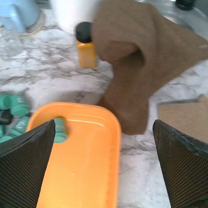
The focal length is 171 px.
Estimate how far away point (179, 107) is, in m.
0.374
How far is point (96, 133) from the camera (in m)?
0.358
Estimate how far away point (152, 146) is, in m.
0.359
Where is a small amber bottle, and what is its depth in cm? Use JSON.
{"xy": [86, 51], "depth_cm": 35.5}
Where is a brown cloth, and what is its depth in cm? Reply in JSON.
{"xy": [144, 56], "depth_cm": 25.9}
